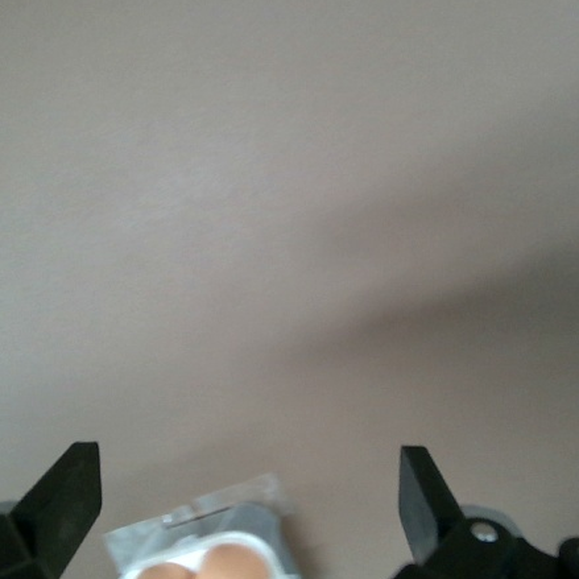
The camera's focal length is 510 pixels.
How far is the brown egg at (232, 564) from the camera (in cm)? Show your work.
Physical size ≈ 3.9 cm
Endpoints: (202, 564), (267, 564)
Apparent size = 267 − 202 = 65 px
Depth = focal length × physical size ÷ apparent size = 510 × 3.9 ÷ 65 = 30.6 cm
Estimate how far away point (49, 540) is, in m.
0.12
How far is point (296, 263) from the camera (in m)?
0.29
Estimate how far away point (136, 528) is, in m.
0.34
